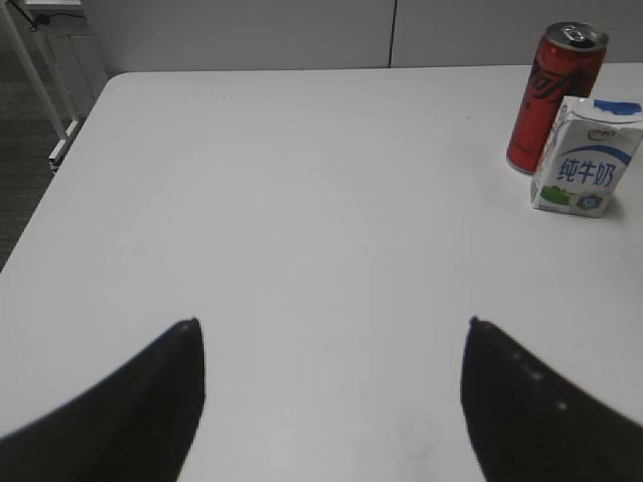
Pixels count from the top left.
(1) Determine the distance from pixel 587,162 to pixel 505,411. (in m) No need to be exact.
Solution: 0.41 m.
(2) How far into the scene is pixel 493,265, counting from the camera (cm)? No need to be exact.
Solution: 44 cm.
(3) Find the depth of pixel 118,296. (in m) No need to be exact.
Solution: 0.42 m.
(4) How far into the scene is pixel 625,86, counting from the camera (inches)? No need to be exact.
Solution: 26 in.
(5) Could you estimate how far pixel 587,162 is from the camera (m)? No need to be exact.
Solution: 0.44 m.
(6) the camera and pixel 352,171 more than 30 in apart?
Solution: Nope.
